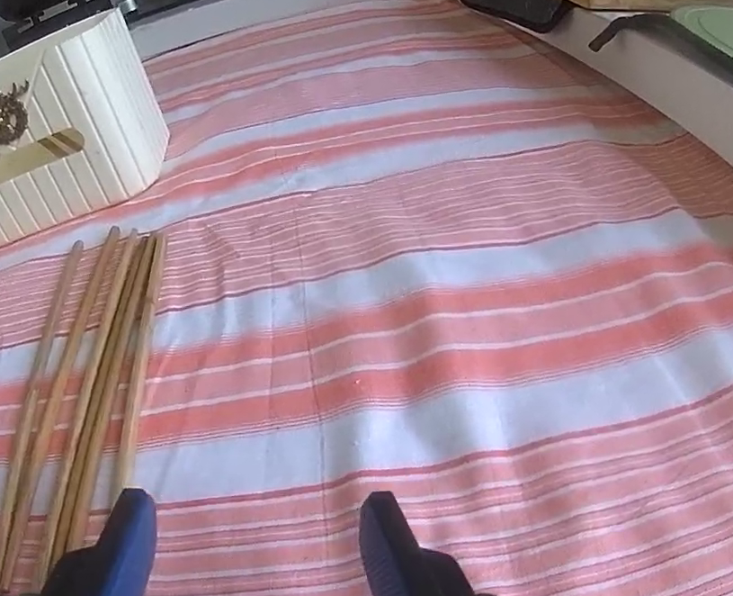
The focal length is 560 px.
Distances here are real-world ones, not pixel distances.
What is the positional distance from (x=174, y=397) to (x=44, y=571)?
9.0 cm

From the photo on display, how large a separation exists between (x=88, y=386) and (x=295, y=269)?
0.375 feet

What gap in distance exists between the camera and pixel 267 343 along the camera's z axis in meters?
0.23

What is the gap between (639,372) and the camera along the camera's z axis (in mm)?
194

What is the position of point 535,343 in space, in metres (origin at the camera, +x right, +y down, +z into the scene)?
(0.068, 0.017, 0.212)

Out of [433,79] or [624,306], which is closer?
[624,306]

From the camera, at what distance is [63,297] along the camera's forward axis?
28.1 centimetres

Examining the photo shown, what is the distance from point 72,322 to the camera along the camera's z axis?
0.880ft

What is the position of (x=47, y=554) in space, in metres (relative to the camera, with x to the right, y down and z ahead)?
(-0.113, 0.092, 0.160)

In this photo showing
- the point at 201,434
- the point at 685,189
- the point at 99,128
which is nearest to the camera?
the point at 201,434

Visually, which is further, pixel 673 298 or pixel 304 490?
pixel 673 298

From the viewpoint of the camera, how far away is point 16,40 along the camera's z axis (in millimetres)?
816

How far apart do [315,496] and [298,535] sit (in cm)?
1.5

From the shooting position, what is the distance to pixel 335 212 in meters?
0.30

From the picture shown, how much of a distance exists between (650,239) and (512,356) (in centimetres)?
10.8

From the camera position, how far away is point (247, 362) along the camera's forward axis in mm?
227

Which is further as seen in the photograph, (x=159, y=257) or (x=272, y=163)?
(x=272, y=163)

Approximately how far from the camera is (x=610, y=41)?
35.5cm

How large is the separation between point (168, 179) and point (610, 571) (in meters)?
0.36

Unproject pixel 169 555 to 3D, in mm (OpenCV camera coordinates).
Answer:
(-64, 86, 162)

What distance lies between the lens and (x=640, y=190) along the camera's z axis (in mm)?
281

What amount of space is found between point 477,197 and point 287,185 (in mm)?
116

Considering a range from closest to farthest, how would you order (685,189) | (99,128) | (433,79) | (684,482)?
(684,482)
(685,189)
(99,128)
(433,79)
